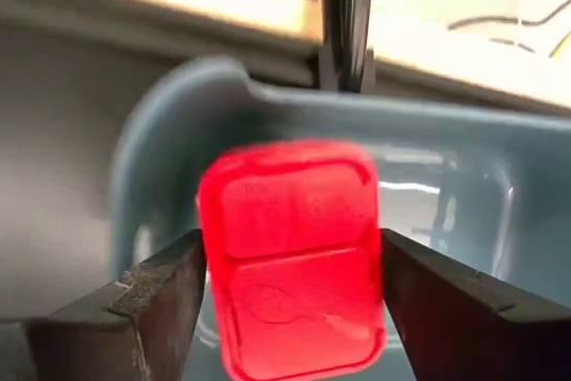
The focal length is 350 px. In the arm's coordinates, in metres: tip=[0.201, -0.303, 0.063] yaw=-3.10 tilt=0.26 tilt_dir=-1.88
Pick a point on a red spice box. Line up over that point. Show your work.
Red spice box: at (292, 259)
Going straight down, the gripper lands at: (299, 245)
Gap right in the picture ≈ -0.005 m
Gap up in the picture ≈ 0.000 m
Picture right, in the arm's axes = (cos(yaw), sin(yaw)) = (cos(-3.10), sin(-3.10)) = (-0.999, -0.042)
Picture up, in the arm's axes = (-sin(yaw), cos(yaw)) = (0.042, -0.999)
Move = gap right * picture right + gap up * picture up = -0.005 * (-0.999, -0.042) + 0.000 * (0.042, -0.999) = (0.005, 0.000) m
New position = tip + move = (0.201, -0.303) + (0.005, 0.000) = (0.206, -0.303) m
Length of the move = sqrt(0.005^2 + 0.000^2) = 0.005 m
Lined up already (within 0.02 m)? 0.005 < 0.02, so yes
